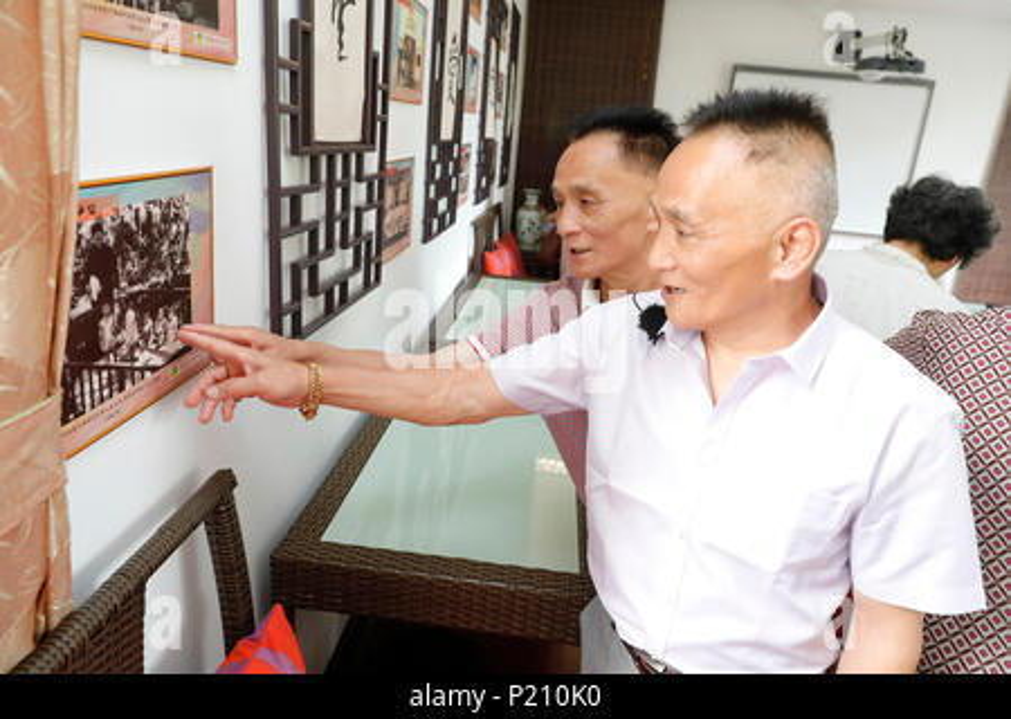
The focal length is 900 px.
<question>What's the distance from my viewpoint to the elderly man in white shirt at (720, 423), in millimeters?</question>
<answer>It's 1043 mm away.</answer>
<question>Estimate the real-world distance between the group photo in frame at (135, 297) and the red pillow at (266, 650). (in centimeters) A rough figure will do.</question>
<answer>Roughly 45 cm.</answer>
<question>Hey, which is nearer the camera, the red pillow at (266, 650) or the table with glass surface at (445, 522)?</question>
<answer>Closer: the red pillow</answer>
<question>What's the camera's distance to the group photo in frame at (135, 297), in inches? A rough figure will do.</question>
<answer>36 in from the camera.</answer>
